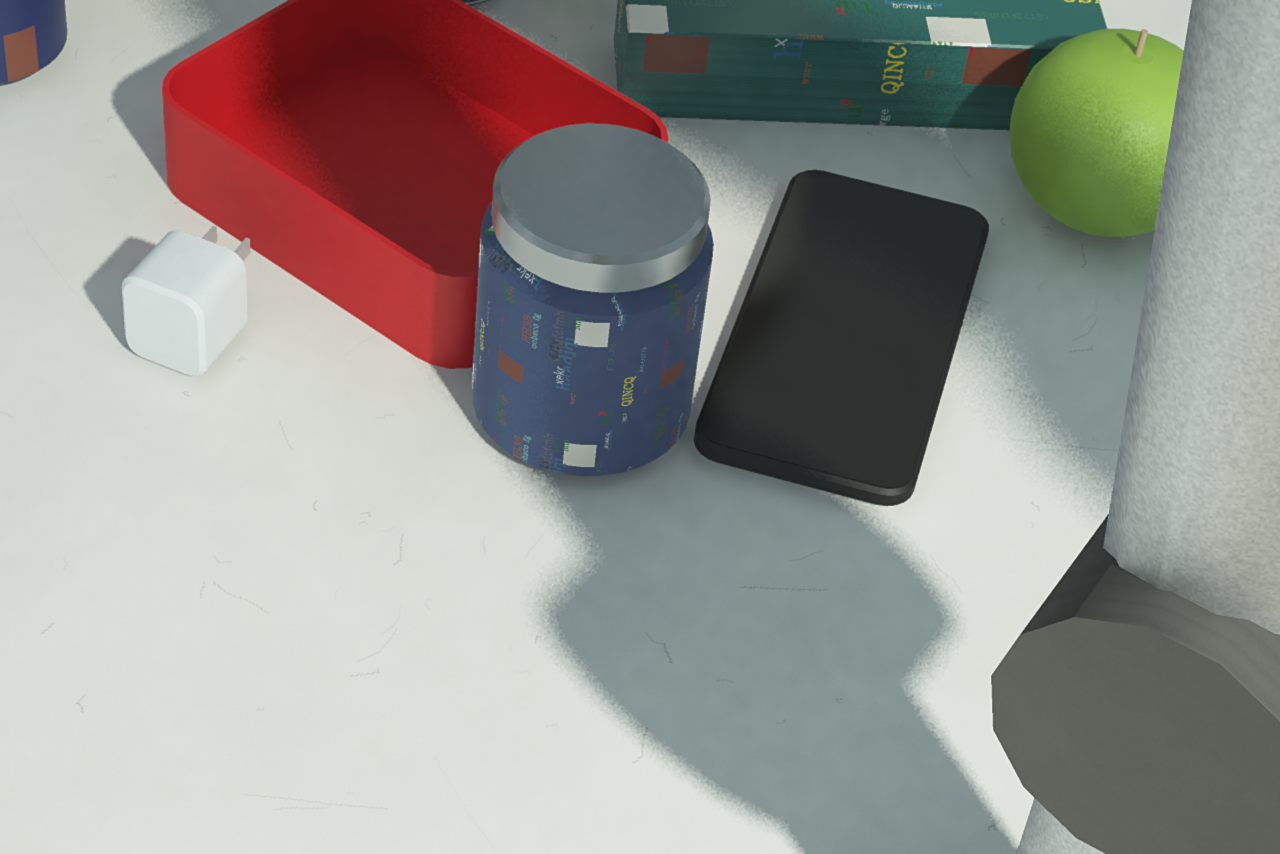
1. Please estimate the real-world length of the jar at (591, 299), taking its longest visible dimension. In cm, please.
11.2 cm
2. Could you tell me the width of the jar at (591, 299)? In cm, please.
7.1 cm
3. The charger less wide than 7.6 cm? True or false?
true
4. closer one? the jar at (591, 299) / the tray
the jar
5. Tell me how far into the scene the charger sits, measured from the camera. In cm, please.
82.4 cm
